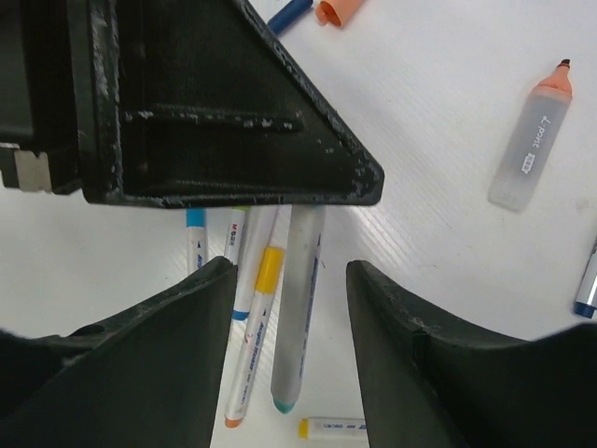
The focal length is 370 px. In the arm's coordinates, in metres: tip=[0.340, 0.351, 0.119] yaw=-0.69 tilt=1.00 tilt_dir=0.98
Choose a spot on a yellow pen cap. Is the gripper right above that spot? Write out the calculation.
Yellow pen cap: at (266, 284)
Where the gripper would land: (289, 267)
Error right in the picture ≈ -0.032 m
Error up in the picture ≈ -0.013 m
Picture right, in the arm's axes = (cos(yaw), sin(yaw)) = (cos(-0.69), sin(-0.69)) = (0.771, -0.637)
Picture up, in the arm's axes = (-sin(yaw), cos(yaw)) = (0.637, 0.771)
Move = error right × picture right + error up × picture up = -0.032 × (0.771, -0.637) + (-0.013) × (0.637, 0.771) = (-0.033, 0.010) m
Goal = tip + move = (0.340, 0.351) + (-0.033, 0.010) = (0.307, 0.361) m
Distance to move = √((-0.033)² + 0.010²) = 0.034 m
Lined up (within 0.02 m)? 0.034 ≥ 0.02, so no
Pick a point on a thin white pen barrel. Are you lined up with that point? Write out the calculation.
Thin white pen barrel: at (308, 218)
Where the gripper would land: (289, 267)
Error right in the picture ≈ 0.009 m
Error up in the picture ≈ 0.017 m
Picture right, in the arm's axes = (cos(yaw), sin(yaw)) = (cos(-0.69), sin(-0.69)) = (0.771, -0.637)
Picture up, in the arm's axes = (-sin(yaw), cos(yaw)) = (0.637, 0.771)
Move = error right × picture right + error up × picture up = 0.009 × (0.771, -0.637) + 0.017 × (0.637, 0.771) = (0.018, 0.007) m
Goal = tip + move = (0.340, 0.351) + (0.018, 0.007) = (0.358, 0.358) m
Distance to move = √(0.018² + 0.007²) = 0.019 m
Lined up (within 0.02 m)? 0.019 < 0.02, so yes
